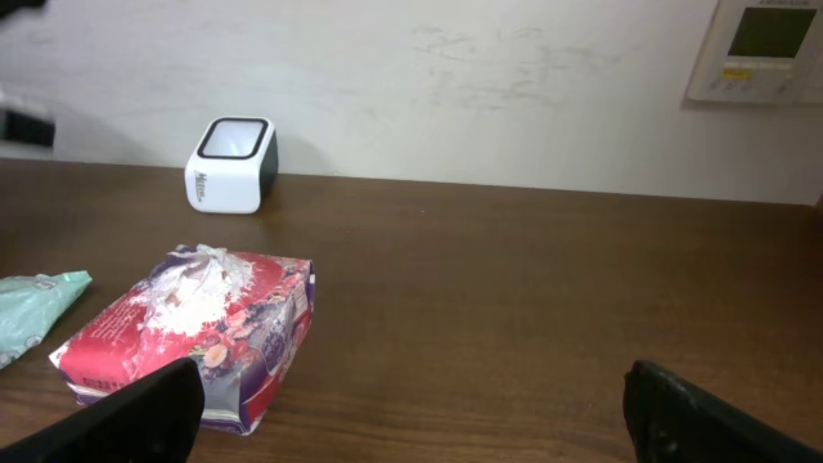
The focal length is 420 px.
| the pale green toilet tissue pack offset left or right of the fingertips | 294 mm left |
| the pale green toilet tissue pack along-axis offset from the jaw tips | 202 mm |
